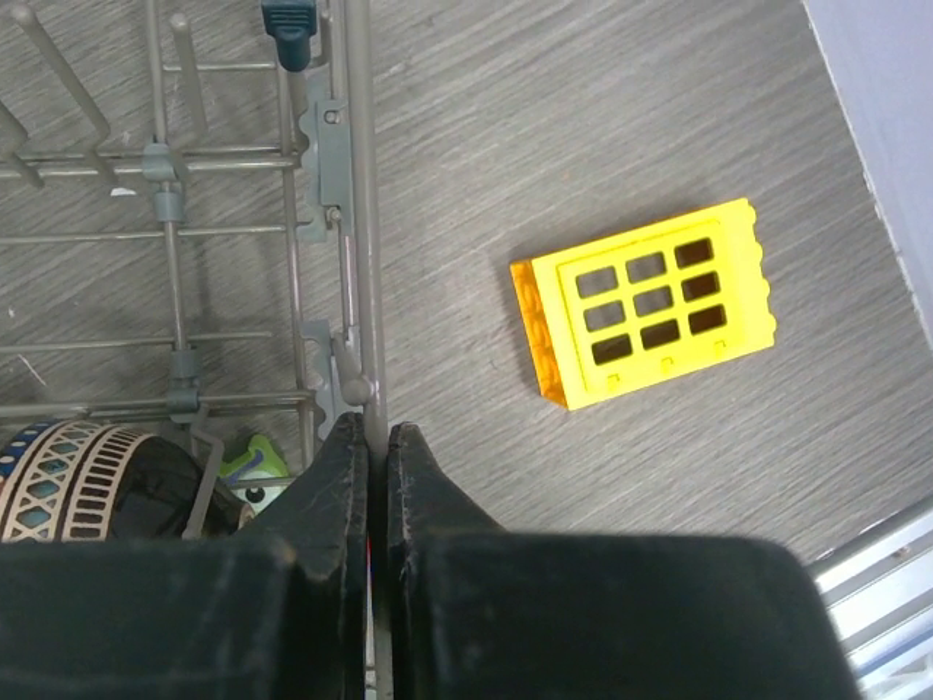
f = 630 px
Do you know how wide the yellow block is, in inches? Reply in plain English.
The width across the yellow block works out to 2.5 inches.
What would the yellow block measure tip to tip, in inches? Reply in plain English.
The physical length of the yellow block comes to roughly 3.9 inches.
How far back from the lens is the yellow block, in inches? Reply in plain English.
The yellow block is at a depth of 10.1 inches.
